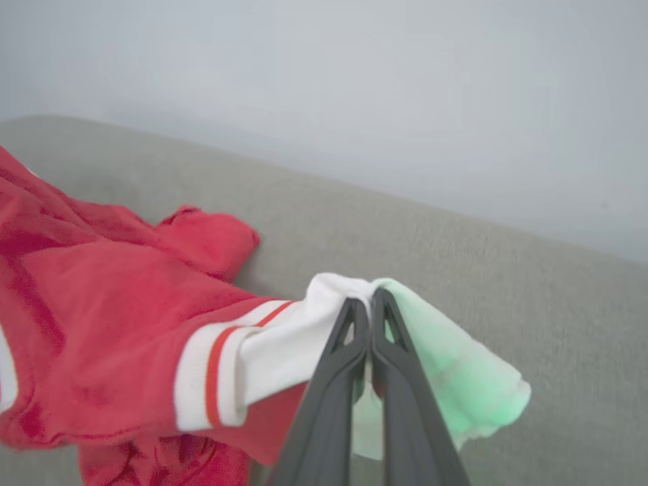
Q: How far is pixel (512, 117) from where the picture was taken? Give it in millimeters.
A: It's roughly 344 millimeters from the lens.
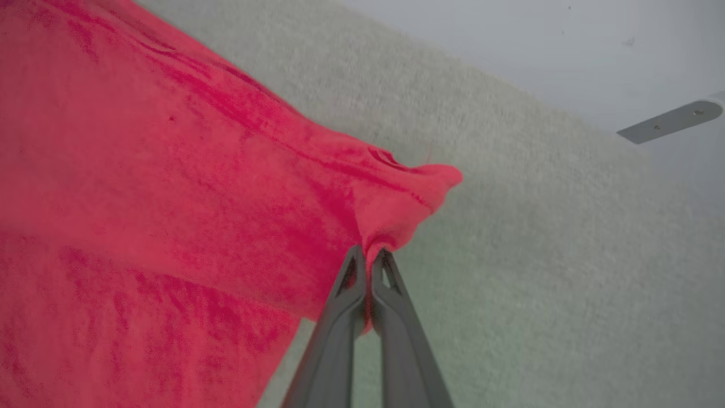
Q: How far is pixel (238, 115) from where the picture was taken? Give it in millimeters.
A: It's roughly 179 millimeters from the lens.
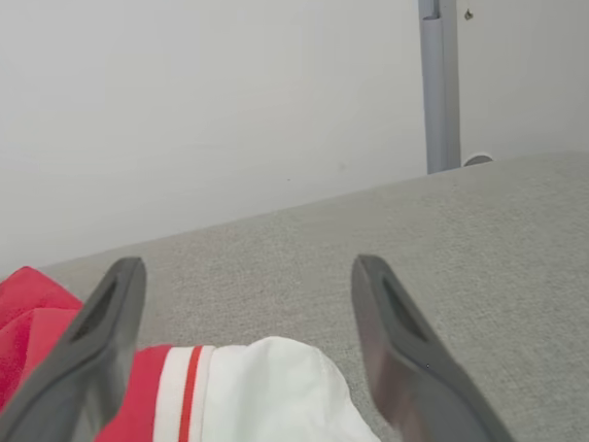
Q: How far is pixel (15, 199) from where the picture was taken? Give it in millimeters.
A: It's roughly 525 millimeters from the lens.
